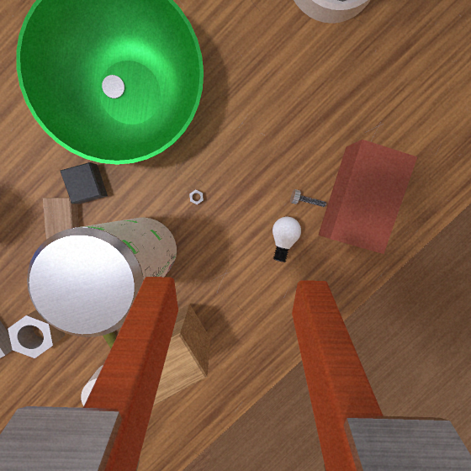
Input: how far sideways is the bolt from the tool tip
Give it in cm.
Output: 6.7 right
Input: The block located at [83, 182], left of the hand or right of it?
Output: left
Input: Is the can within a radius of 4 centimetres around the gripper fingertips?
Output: No
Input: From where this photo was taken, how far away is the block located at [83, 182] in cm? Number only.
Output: 24.2
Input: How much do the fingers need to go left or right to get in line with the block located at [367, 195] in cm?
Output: 12.0 right
